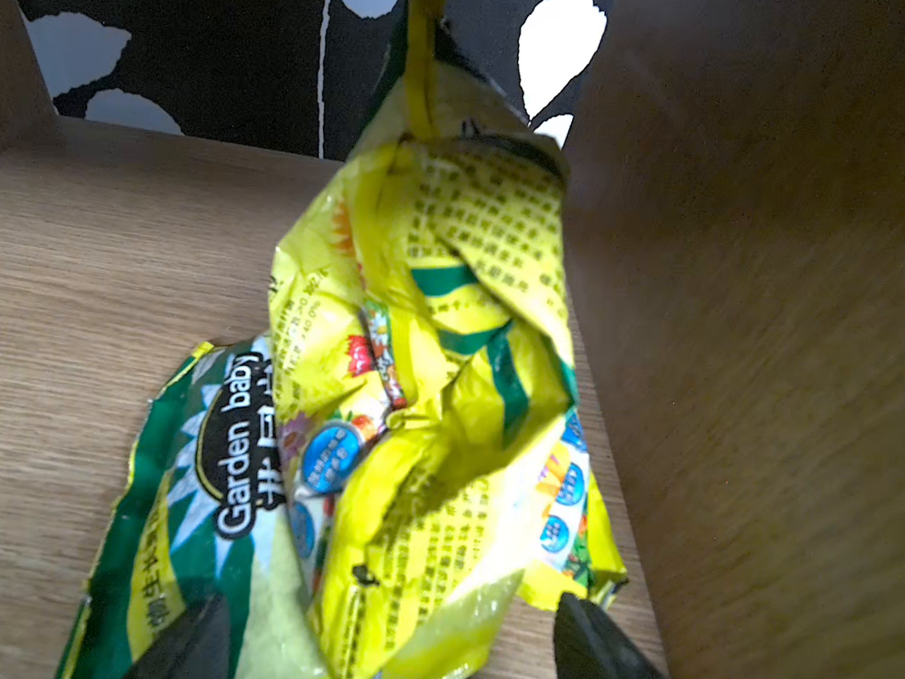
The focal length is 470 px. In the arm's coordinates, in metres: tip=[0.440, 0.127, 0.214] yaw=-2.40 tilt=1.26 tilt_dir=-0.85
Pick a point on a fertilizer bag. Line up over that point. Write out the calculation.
Fertilizer bag: at (412, 390)
Spot straight below the gripper: (388, 619)
Gap right in the image: about 0.002 m
Gap up in the image: about 0.024 m
Image right, in the arm's axes = (cos(yaw), sin(yaw)) = (cos(-2.40), sin(-2.40)) = (-0.737, -0.675)
Image up, in the arm's axes = (-sin(yaw), cos(yaw)) = (0.675, -0.737)
Move = gap right * image right + gap up * image up = 0.002 * (-0.737, -0.675) + 0.024 * (0.675, -0.737) = (0.015, -0.019) m
New position = tip + move = (0.440, 0.127) + (0.015, -0.019) = (0.455, 0.108) m
Length of the move = sqrt(0.015^2 + (-0.019)^2) = 0.024 m
Already lined up (within 0.02 m)? 0.024 >= 0.02, so no
